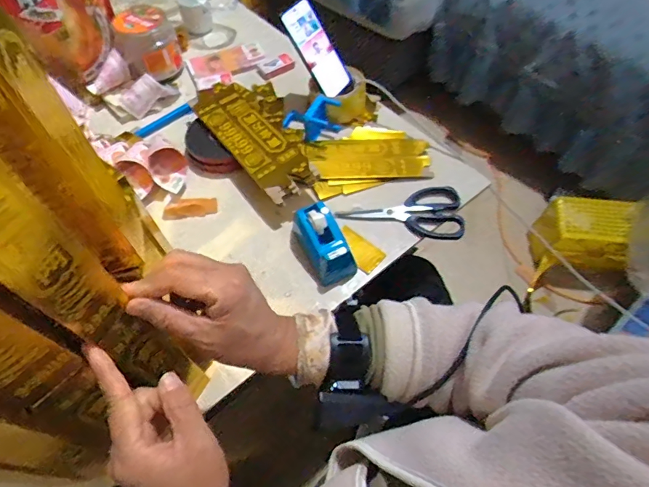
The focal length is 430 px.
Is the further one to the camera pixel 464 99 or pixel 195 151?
pixel 464 99

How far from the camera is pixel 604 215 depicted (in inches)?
42.24

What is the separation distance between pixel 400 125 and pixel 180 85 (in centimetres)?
42.7

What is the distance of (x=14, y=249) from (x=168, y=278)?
4.57 inches

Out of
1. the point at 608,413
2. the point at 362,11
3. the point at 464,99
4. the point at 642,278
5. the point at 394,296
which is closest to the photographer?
the point at 608,413

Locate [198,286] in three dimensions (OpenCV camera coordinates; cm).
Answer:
(-9.6, 3.3, 33.0)

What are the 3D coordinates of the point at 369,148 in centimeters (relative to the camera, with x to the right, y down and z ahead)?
(7.6, -15.9, 72.1)

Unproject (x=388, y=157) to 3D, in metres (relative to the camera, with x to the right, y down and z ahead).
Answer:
(0.105, -0.141, 0.704)

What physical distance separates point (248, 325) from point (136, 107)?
0.59 metres

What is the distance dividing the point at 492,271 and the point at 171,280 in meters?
1.04

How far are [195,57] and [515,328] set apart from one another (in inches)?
30.43

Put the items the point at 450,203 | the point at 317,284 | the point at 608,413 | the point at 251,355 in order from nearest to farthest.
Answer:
the point at 608,413
the point at 251,355
the point at 317,284
the point at 450,203

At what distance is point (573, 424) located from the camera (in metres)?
0.23

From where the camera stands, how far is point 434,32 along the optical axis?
142.6cm

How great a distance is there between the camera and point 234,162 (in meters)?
0.69

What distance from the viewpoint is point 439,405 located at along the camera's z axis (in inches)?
16.47

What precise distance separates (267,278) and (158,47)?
0.49 metres

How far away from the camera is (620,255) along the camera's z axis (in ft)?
3.50

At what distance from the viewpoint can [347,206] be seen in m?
0.66

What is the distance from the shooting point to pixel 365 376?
395 millimetres

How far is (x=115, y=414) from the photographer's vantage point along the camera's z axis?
299 millimetres

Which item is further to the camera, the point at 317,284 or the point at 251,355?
the point at 317,284

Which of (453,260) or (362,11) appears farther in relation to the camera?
(362,11)
